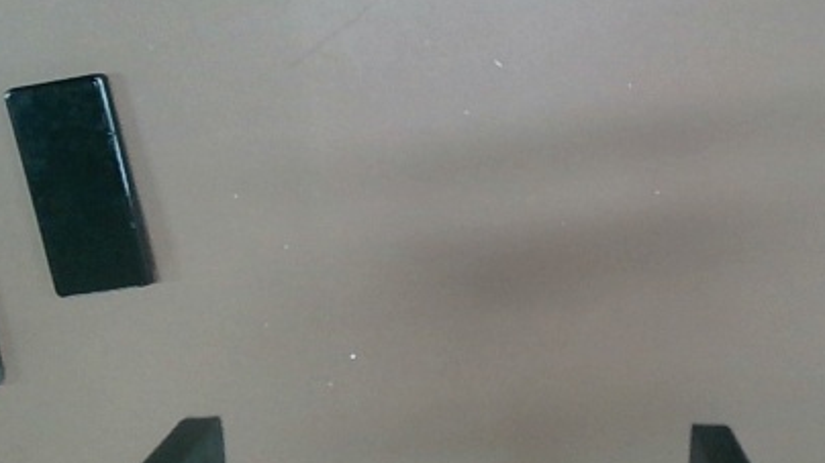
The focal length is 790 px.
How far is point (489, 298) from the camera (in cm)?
58.9
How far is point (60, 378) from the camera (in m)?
0.602
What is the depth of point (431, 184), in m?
0.575
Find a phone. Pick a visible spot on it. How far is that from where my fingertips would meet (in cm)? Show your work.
Where the fingertips would meet: pixel (465, 441), depth ≈ 16.4 cm
Phone: pixel (66, 119), depth ≈ 56.4 cm
Forward = object depth - fingertip depth = 56.4 - 16.4 = 40.0 cm
Right of the fingertips ≈ -31.4 cm
Down from the fingertips ≈ -8.5 cm
Total distance = √(forward² + right² + down²) = √(40.0² + (-31.4)² + (-8.5)²) = 51.6 cm
